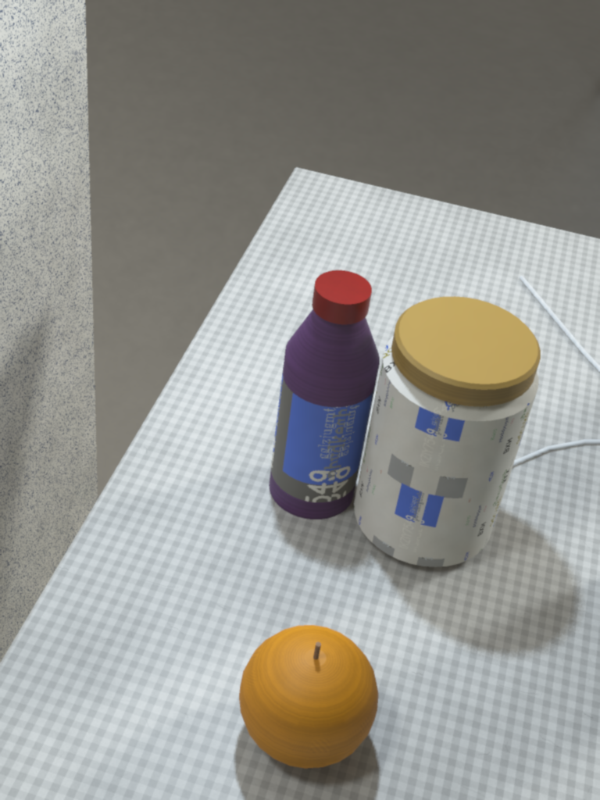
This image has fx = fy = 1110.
> Can you estimate how far the bottle at (325, 401) is from the jar at (445, 429) (millimeters)? Just the number.
70
> What distance separates the bottle at (325, 401) from the camera (millimeters)? Just the number.
593
> Give me the depth of the jar at (445, 429). I need it in millimeters. Just the number.
560
> Camera-to-pixel (341, 357) range (millimeters)? Just the number.
581
> What's the range from the camera to pixel (446, 487) (millimeters)? Just the number.
586
